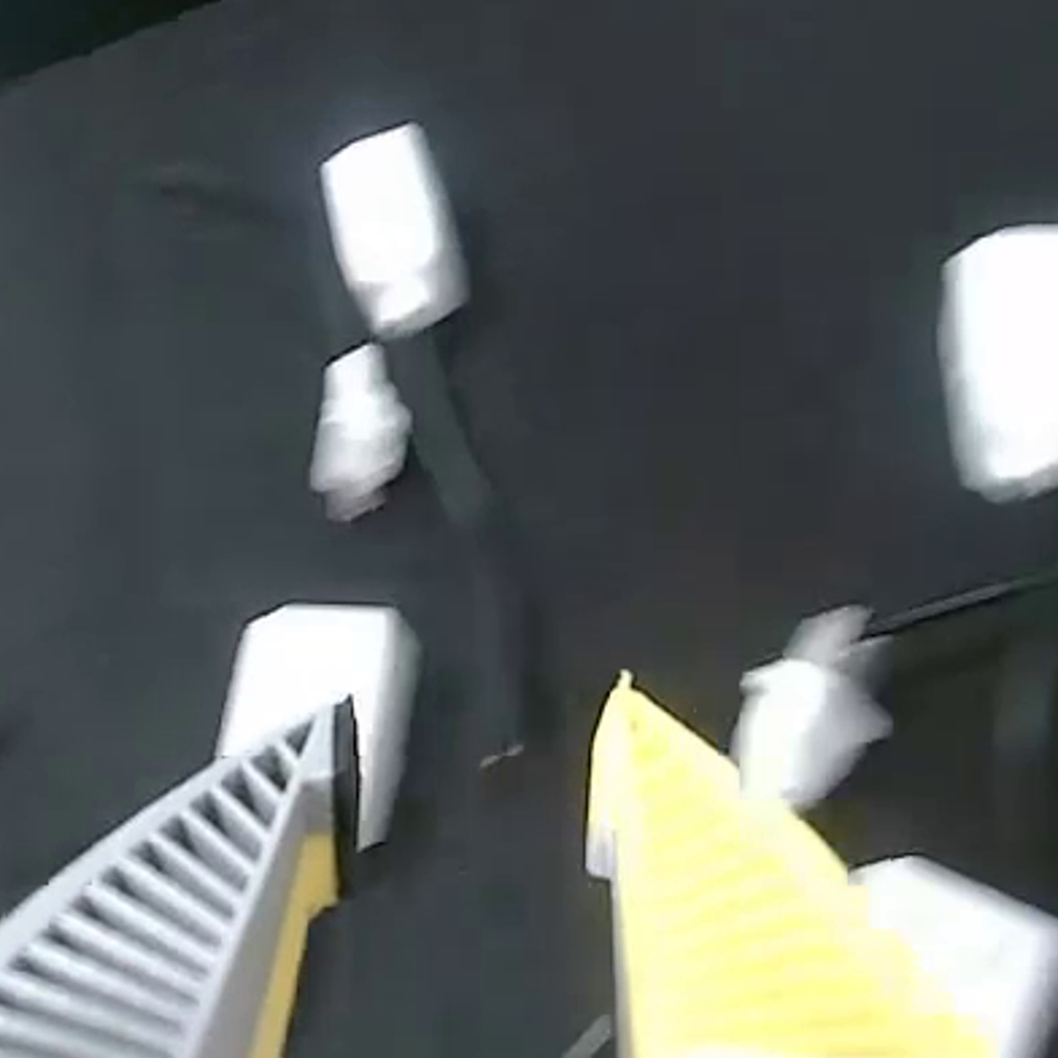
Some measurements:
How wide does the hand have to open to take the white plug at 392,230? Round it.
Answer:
Just about 4 centimetres.
